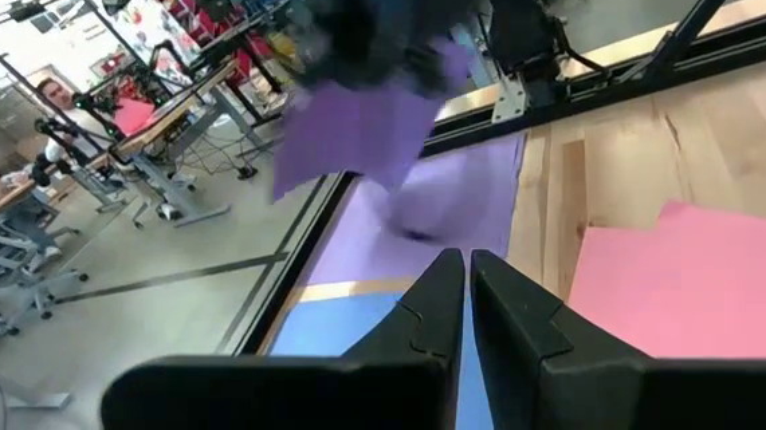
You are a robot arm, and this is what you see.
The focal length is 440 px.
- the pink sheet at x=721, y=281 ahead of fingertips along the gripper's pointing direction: 0.198 m.
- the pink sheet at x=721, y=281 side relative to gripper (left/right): Right.
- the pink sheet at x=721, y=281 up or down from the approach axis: Down.
